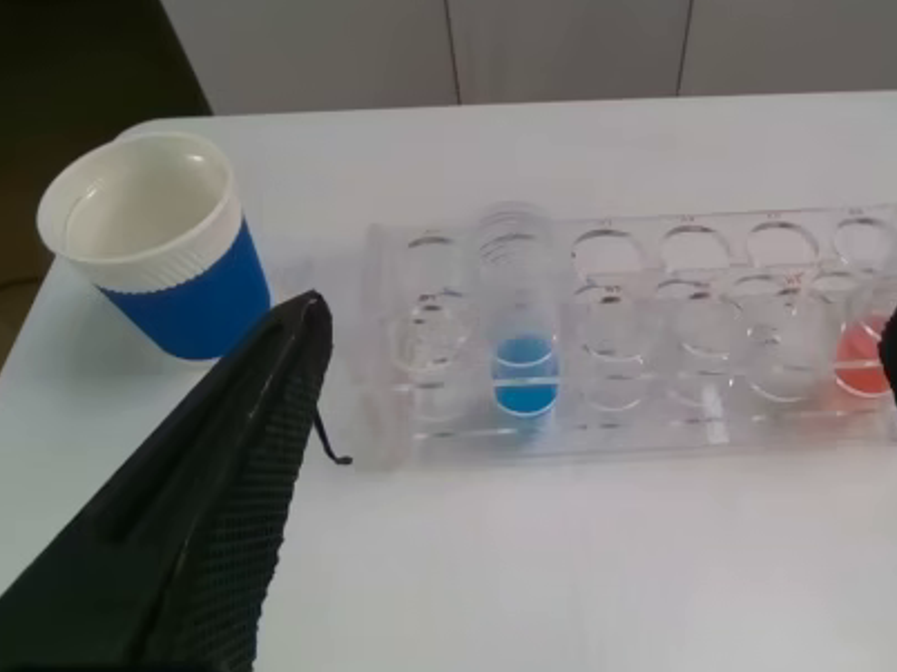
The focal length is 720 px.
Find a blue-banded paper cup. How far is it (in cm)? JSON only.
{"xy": [141, 224], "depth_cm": 30.2}
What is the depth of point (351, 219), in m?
0.405
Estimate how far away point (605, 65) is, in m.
1.207
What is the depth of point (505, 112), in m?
0.454
